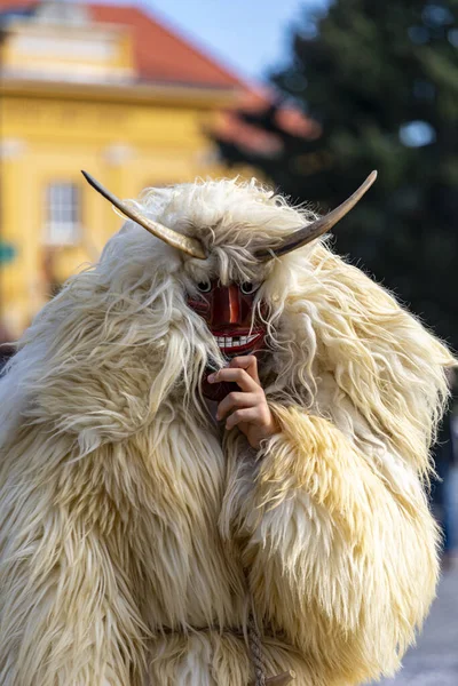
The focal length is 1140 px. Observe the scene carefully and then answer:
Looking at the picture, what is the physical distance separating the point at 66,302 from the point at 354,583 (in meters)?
0.72

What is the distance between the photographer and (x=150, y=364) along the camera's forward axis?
200cm

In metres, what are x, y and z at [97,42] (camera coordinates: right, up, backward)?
(-3.30, 7.57, -28.66)

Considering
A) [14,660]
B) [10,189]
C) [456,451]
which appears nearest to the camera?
[14,660]

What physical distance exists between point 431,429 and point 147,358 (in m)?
0.55

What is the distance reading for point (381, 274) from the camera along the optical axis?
1437 cm

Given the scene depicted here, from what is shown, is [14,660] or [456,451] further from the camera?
[456,451]

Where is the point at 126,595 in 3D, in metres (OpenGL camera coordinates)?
(-0.18, -0.44, -1.98)

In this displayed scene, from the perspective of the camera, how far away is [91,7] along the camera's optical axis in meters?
33.7

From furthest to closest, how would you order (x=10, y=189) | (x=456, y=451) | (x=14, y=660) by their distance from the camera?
1. (x=10, y=189)
2. (x=456, y=451)
3. (x=14, y=660)

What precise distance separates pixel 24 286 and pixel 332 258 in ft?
85.0

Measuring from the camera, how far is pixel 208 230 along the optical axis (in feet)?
6.59

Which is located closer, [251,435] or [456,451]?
[251,435]

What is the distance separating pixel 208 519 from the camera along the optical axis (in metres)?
2.01

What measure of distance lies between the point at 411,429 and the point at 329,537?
0.88 feet

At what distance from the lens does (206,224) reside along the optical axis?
202 cm

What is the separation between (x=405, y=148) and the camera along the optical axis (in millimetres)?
14508

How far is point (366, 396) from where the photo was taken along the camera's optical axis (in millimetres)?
2023

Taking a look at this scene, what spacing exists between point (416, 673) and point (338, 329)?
3.43 m

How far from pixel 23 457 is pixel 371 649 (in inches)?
27.4

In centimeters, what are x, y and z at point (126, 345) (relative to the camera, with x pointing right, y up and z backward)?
(-18, 0, -199)

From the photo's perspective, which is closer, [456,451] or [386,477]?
[386,477]

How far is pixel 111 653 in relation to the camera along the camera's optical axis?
76.4 inches
